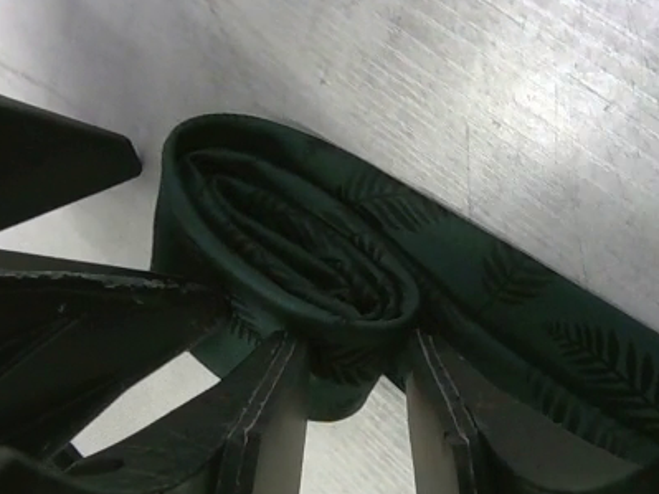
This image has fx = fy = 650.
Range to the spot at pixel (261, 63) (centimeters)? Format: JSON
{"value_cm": 17.4}

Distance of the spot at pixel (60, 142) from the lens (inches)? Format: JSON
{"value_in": 7.9}

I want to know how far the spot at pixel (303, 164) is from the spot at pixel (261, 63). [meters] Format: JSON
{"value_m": 0.030}

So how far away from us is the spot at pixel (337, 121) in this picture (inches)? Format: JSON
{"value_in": 6.5}

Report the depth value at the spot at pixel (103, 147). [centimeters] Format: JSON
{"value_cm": 20.7}

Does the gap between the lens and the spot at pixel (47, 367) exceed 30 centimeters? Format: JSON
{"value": false}

